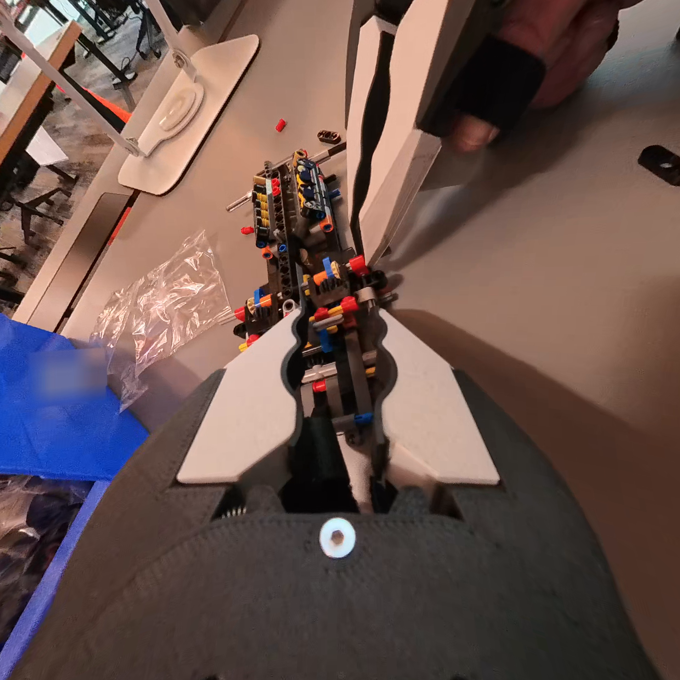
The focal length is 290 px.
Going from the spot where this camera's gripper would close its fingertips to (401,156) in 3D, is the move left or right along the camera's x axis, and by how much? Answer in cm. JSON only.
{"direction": "right", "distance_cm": 2.4}

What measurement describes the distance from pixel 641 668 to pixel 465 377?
0.061 metres

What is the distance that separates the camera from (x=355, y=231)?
15.5 centimetres

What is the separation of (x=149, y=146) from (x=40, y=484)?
0.412 meters

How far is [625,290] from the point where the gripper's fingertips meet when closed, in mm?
126

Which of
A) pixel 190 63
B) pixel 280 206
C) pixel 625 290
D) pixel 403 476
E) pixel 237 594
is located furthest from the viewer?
pixel 190 63

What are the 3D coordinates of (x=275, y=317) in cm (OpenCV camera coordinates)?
(-3.7, -1.3, 16.6)

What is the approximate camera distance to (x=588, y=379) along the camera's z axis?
0.119 m

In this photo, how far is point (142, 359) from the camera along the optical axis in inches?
9.98

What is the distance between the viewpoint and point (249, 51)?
0.336 metres

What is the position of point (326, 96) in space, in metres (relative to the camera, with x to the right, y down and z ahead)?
(-0.012, -0.217, 0.254)

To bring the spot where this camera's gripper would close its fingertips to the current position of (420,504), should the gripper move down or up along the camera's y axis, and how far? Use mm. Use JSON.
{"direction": "down", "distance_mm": 48}

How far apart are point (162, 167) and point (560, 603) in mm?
468

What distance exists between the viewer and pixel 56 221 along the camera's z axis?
2.754m

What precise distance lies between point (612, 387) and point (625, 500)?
0.136 feet

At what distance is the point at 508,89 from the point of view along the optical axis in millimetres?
108

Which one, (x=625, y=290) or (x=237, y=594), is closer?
(x=237, y=594)

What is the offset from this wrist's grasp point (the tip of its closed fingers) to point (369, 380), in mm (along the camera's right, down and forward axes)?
(16, 38, 4)

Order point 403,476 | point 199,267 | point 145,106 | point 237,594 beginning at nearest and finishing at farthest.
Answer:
point 237,594
point 403,476
point 199,267
point 145,106

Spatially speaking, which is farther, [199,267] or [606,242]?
[199,267]

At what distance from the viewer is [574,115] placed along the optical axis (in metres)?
0.153

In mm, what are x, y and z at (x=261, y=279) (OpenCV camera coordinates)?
(-61, -47, 221)

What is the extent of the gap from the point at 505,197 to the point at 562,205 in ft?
0.088

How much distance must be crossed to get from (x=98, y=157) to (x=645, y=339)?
4176 millimetres

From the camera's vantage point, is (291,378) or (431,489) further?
(291,378)

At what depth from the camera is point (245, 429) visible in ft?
0.240

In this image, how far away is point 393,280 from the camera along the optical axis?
17.2cm
